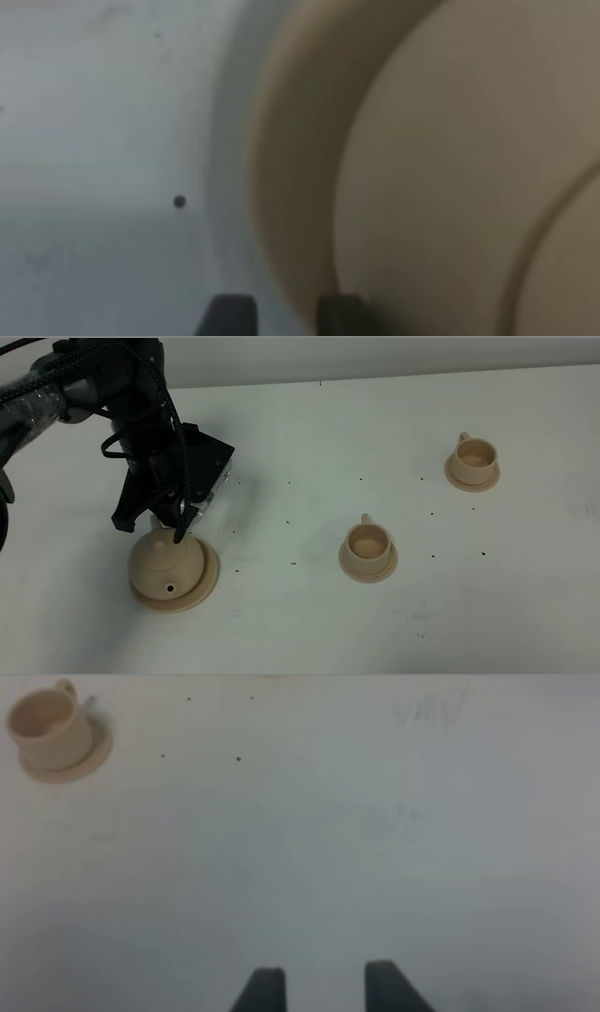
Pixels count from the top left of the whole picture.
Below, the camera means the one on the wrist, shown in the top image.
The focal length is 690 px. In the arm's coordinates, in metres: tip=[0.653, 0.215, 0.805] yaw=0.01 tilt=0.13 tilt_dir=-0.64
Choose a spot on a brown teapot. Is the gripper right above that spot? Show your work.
Brown teapot: pixel (486, 232)
Spot straight below the gripper: (277, 213)
Error right in the image ~ 0.022 m
Error up in the image ~ 0.020 m, ignoring height (the point only appears below the landing spot because of the viewpoint)
Image right, in the arm's axes = (cos(yaw), sin(yaw)) = (cos(0.01), sin(0.01)) = (1.000, 0.010)
Image up, in the arm's axes = (-sin(yaw), cos(yaw)) = (-0.010, 1.000)
Move = error right * image right + error up * image up = 0.022 * (1.000, 0.010) + 0.020 * (-0.010, 1.000) = (0.022, 0.020) m
New position = tip + move = (0.653, 0.215) + (0.022, 0.020) = (0.675, 0.235) m
Length of the move = sqrt(0.022**2 + 0.020**2) = 0.030 m
Lined up (within 0.02 m)? 0.030 >= 0.02, so no
